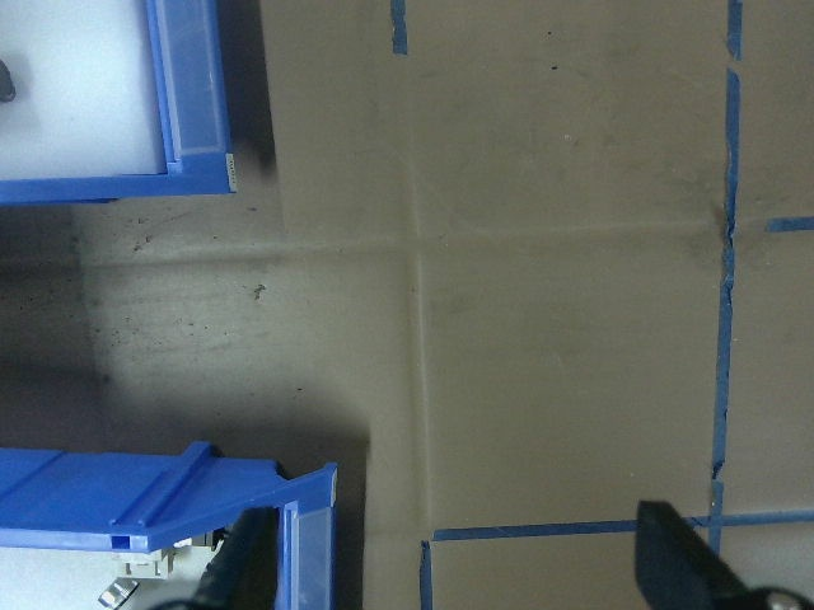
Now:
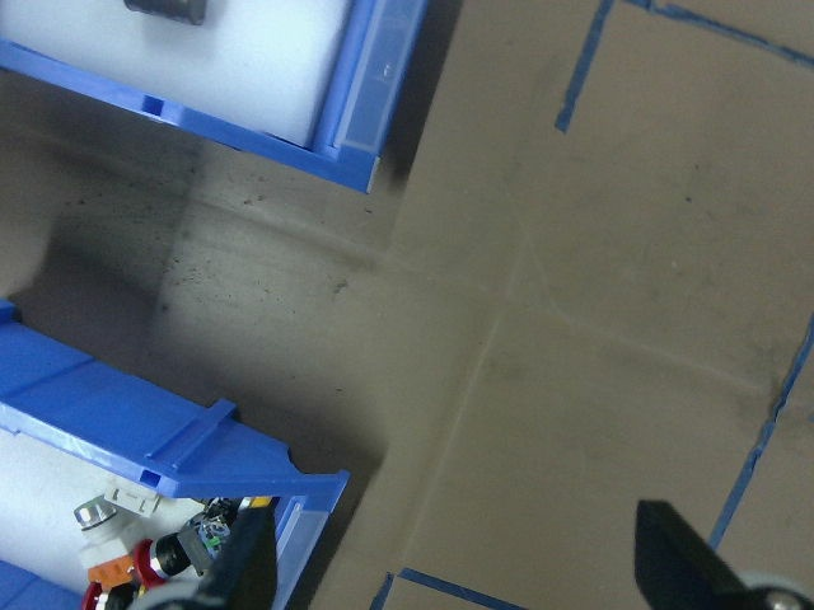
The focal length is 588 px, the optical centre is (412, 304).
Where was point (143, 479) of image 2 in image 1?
[115, 546]
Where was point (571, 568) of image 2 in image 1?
[594, 469]
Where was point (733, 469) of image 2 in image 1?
[710, 311]
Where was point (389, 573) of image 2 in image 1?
[423, 541]
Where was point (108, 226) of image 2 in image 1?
[22, 324]
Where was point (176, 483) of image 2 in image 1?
[146, 537]
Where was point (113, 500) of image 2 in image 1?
[128, 574]
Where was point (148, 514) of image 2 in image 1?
[165, 574]
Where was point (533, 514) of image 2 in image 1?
[534, 432]
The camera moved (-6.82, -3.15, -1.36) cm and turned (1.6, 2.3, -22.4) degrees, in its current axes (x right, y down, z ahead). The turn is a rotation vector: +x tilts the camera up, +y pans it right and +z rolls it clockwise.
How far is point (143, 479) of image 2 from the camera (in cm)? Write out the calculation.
Match in image 1: (115, 546)
Lens distortion: small
Corrected for the turn = (115, 546) rotated by (-1.6, -2.3, 22.4) degrees = (6, 430)
Disparity in x = 6 - 143 = -137 px
Pixels from centre = 6 - 412 = -406 px
Depth = (focal length * move right - pixels from centre * move ahead) / disparity = (588 * (-6.82) - (-406) * (-1.36)) / (-137) = (-4010.16 - 552.16) / (-137) = -4562.32 / (-137) = 33.3 cm
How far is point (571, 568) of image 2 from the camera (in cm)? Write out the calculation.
Match in image 1: (594, 469)
Lens distortion: small
Corrected for the turn = (594, 469) rotated by (-1.6, -2.3, 22.4) degrees = (491, 537)
Disparity in x = 491 - 571 = -80 px
Pixels from centre = 491 - 412 = 79 px
Depth = (focal length * move right - pixels from centre * move ahead) / disparity = (588 * (-6.82) - 79 * (-1.36)) / (-80) = (-4010.16 - (-107.44)) / (-80) = -3902.72 / (-80) = 48.8 cm
